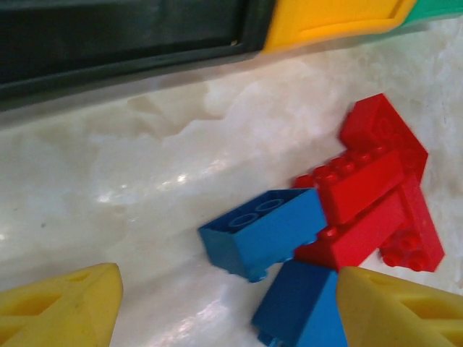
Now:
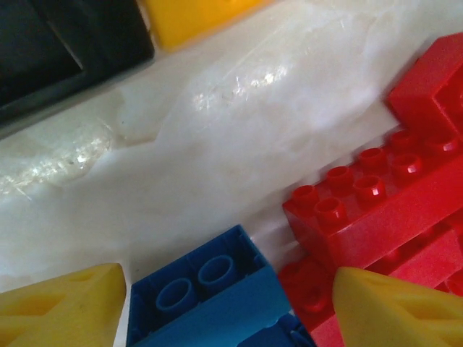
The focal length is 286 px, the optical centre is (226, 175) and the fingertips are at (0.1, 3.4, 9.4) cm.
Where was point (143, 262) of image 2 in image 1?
[208, 209]
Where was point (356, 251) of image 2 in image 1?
[343, 203]
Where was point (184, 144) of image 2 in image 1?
[240, 125]
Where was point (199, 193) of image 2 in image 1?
[246, 162]
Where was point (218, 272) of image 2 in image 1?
[271, 205]
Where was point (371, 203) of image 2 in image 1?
[348, 174]
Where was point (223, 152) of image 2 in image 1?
[261, 135]
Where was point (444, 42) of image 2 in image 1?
[361, 103]
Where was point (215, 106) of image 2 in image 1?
[258, 105]
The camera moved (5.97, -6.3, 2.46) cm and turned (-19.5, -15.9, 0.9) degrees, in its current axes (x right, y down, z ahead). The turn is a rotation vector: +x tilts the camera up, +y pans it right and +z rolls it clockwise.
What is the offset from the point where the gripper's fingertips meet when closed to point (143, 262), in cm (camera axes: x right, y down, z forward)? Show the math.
Match in image 1: (208, 209)
Lens distortion: small
Corrected for the turn = (208, 209) rotated by (19.5, 15.9, -0.9) degrees = (289, 109)
Parallax in y = 109 - 262 = -153 px
Pixels from centre = 109 - 175 = -66 px
Depth = (focal length × move down - pixels from centre × move ahead) / parallax = (286 × (-6.3) - (-66) × 2.46) / (-153) = (-1801.8 - (-162.36)) / (-153) = -1639.44 / (-153) = 10.7 cm
Right of the camera = (x - centre x) × depth / focal length = (143 - 226) × 10.7 / 286 = -3.1 cm
Down from the camera = (y - centre y) × depth / focal length = (262 - 175) × 10.7 / 286 = 3.3 cm
Offset = (right, down, depth) - fingertips = (-3.1, 3.3, 10.7) - (0.1, 3.4, 9.4) = (-3.2, -0.1, 1.3) cm
Between the fingers? maybe
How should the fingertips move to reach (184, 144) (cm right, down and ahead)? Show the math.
Match in image 1: (240, 125)
Lens distortion: small
Corrected for the turn = (240, 125) rotated by (19.5, 15.9, -0.9) degrees = (330, 5)
Parallax in x = 330 - 184 = 146 px
Pixels from centre = 330 - 226 = 104 px
Depth = (focal length × move right - pixels from centre × move ahead) / parallax = (286 × 5.97 - 104 × 2.46) / 146 = (1707.42 - 255.84) / 146 = 1451.58 / 146 = 9.9 cm
Right of the camera = (x - centre x) × depth / focal length = (184 - 226) × 9.9 / 286 = -1.5 cm
Down from the camera = (y - centre y) × depth / focal length = (144 - 175) × 9.9 / 286 = -1.1 cm
Offset = (right, down, depth) - fingertips = (-1.5, -1.1, 9.9) - (0.1, 3.4, 9.4) = (-1.6, -4.5, 0.5) cm
Between the fingers? no
